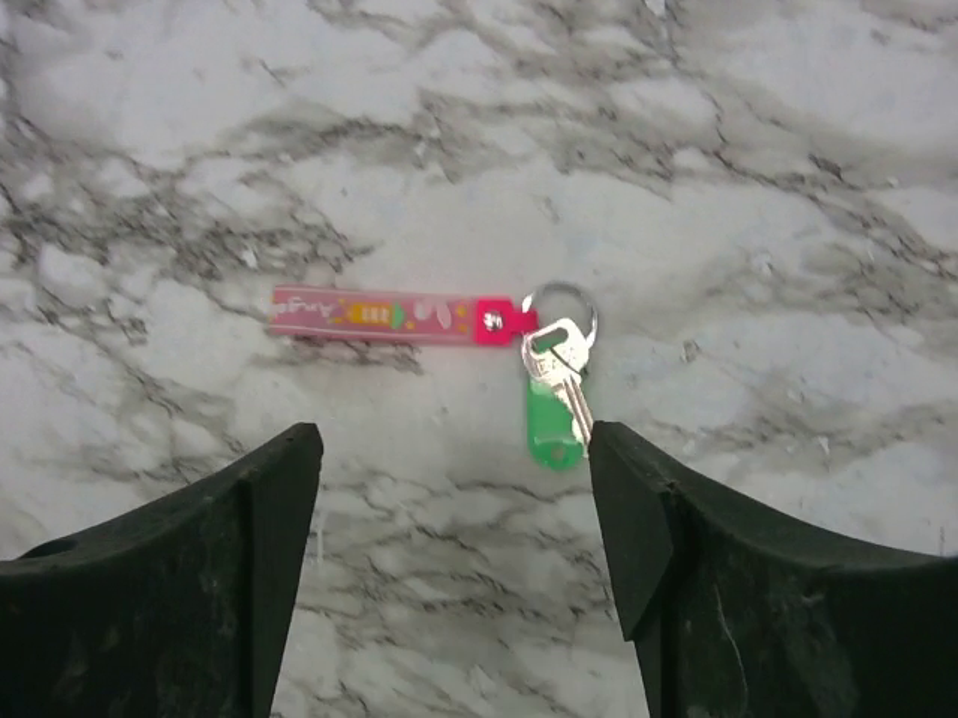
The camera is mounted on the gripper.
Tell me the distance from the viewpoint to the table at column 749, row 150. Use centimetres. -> 23.5 centimetres
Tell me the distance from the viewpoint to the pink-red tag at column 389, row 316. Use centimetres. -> 23.6 centimetres
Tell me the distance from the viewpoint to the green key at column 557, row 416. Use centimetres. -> 22.5 centimetres
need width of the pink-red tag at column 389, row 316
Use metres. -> 0.019 metres
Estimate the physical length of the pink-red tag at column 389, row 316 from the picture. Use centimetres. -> 10.9 centimetres
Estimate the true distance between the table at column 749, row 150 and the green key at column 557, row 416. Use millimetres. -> 132 millimetres
